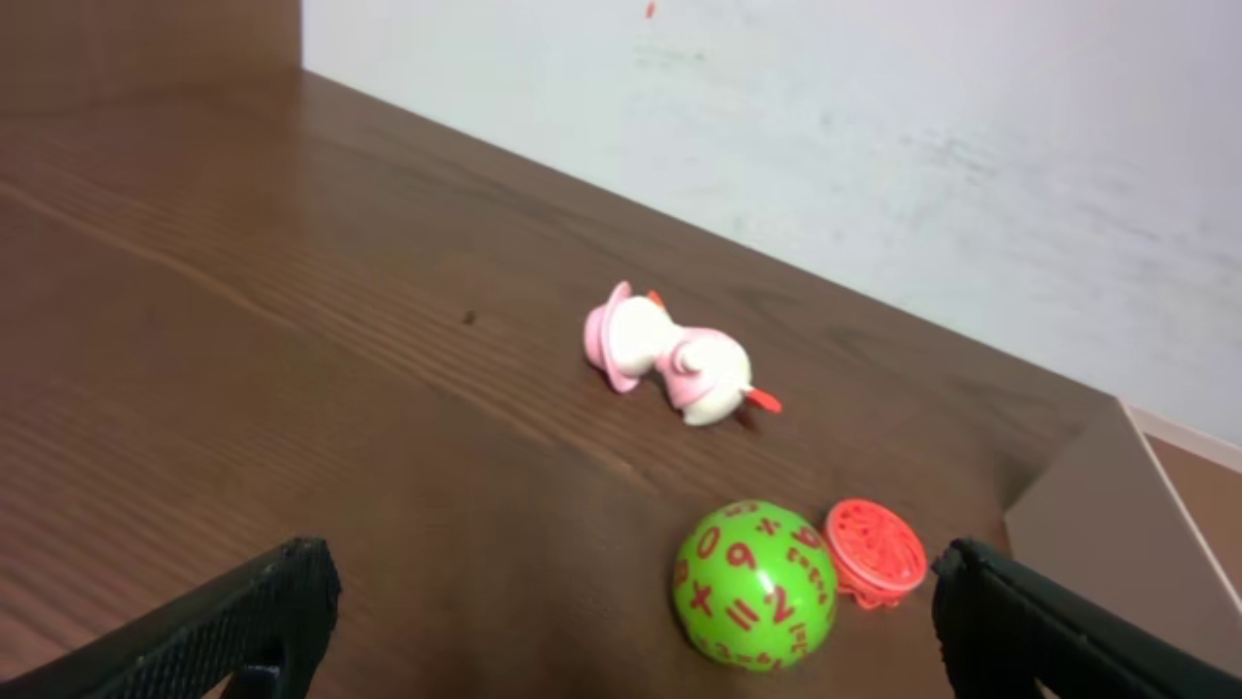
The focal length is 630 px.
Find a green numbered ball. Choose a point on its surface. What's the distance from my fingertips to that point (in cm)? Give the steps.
Where the fingertips would meet: pixel (619, 573), depth ≈ 9.5 cm
Green numbered ball: pixel (751, 569), depth ≈ 23.3 cm
Ahead = object depth - fingertip depth = 23.3 - 9.5 = 13.8 cm
Right of the fingertips ≈ 4.8 cm
Down from the fingertips ≈ 4.8 cm
Distance = √(ahead² + right² + down²) = √(13.8² + 4.8² + 4.8²) = 15.4 cm
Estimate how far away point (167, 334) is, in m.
0.322
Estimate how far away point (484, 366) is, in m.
0.373
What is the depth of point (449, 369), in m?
0.361
